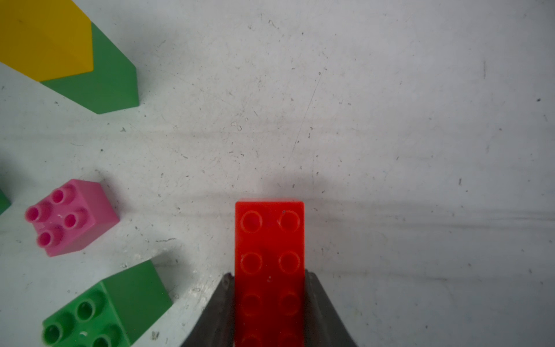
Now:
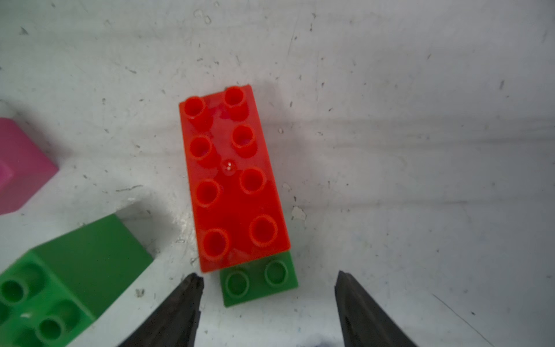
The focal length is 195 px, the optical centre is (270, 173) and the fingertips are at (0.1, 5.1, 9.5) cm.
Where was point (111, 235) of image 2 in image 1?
[147, 277]
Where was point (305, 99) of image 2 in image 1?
[304, 183]
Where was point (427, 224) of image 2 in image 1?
[413, 298]
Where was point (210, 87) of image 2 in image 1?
[235, 170]
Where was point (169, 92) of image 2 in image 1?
[207, 172]
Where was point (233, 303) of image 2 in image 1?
out of view
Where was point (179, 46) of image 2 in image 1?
[218, 143]
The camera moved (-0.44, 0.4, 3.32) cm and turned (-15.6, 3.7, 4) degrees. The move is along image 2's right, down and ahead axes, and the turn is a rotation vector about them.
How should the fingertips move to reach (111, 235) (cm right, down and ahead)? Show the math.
Match in image 1: (147, 277)
Lens distortion: small
With the camera's turn undone = (147, 277) rotated by (15.6, -3.7, -4) degrees = (148, 227)
Parallax in x = 148 - 111 = 37 px
Pixels from centre = 148 - 270 = -122 px
Depth = (focal length * move right - pixels from centre * move ahead) / parallax = (195 * (-0.44) - (-122) * 3.32) / 37 = (-85.8 - (-405.04)) / 37 = 319.24 / 37 = 8.6 cm
Right of the camera ~ -7.1 cm
Down from the camera ~ 2.6 cm
From the fingertips = (right, down, depth) - fingertips = (-7.1, 2.6, 8.6) - (0.1, 5.1, 9.5) = (-7.2, -2.5, -0.9) cm
Between the fingers? no
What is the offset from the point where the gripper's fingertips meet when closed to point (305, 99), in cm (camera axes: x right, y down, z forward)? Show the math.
Match in image 1: (304, 183)
Lens distortion: small, but non-square pixels can throw off triangulation
Estimated depth ~ 10.2 cm
Right of the camera ~ 1.8 cm
Down from the camera ~ -3.6 cm
From the fingertips = (right, down, depth) - fingertips = (1.8, -3.6, 10.2) - (0.1, 5.1, 9.5) = (1.7, -8.7, 0.7) cm
Between the fingers? no
